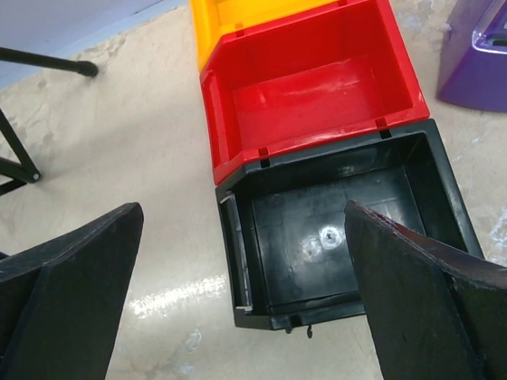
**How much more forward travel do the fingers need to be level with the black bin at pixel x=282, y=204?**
Roughly 4.2 inches

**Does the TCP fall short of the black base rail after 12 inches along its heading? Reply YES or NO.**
NO

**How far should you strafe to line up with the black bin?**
Right 1.5 inches

